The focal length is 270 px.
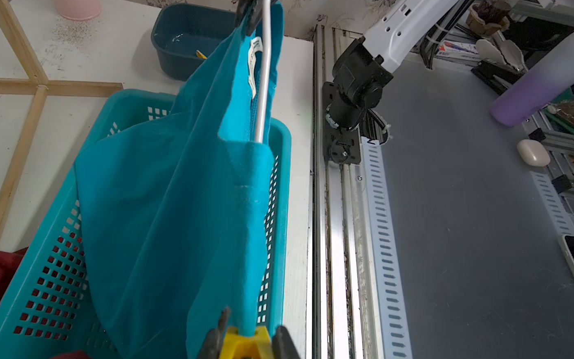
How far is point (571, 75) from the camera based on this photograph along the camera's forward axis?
2.006 feet

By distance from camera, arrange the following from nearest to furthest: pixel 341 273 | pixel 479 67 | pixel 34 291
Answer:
pixel 34 291
pixel 341 273
pixel 479 67

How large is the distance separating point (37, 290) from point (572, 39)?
92.1 centimetres

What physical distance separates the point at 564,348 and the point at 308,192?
43.0 cm

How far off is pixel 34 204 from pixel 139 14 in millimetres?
480

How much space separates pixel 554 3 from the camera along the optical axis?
42.23 inches

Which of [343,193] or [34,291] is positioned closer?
[34,291]

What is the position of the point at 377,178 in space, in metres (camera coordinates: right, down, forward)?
(0.164, -0.002, 0.546)

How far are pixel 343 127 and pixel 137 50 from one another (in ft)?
1.515

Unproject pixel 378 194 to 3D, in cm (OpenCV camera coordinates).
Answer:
(16.0, 2.6, 52.7)

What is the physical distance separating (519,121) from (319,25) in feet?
1.686

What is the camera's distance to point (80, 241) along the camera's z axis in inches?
11.80

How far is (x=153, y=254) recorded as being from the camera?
22.4 centimetres

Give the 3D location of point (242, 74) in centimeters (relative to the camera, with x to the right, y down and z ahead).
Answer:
(-2.6, -5.6, 15.6)

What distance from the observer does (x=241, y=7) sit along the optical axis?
0.529 feet

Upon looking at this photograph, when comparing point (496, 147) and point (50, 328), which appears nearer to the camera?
point (50, 328)

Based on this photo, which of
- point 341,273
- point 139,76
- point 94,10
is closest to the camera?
point 341,273

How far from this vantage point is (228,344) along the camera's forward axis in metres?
0.082

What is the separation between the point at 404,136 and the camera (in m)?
0.621

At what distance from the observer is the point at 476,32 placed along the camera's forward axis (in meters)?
0.898

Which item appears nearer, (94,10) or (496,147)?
(94,10)

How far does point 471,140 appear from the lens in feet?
2.181

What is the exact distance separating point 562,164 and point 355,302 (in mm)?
596
